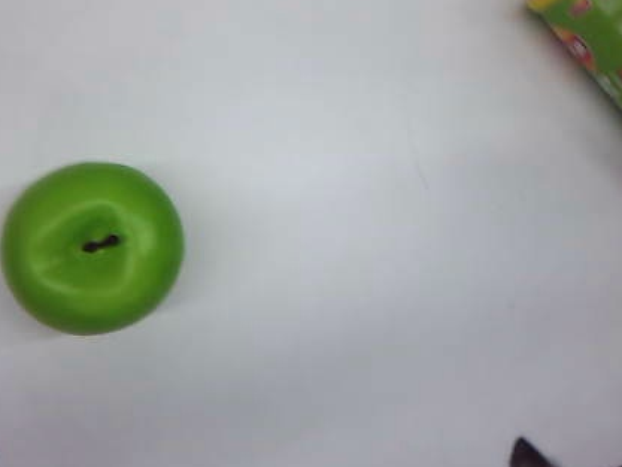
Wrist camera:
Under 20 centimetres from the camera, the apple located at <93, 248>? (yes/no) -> no
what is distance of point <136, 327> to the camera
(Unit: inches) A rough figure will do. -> About 14 inches from the camera.
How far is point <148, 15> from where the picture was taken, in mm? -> 373 millimetres, roughly.
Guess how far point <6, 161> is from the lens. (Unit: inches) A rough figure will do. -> The camera is 14 inches from point <6, 161>.
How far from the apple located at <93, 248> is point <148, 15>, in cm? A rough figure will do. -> Just about 15 centimetres.
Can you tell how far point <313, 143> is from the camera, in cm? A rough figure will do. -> Roughly 40 centimetres.
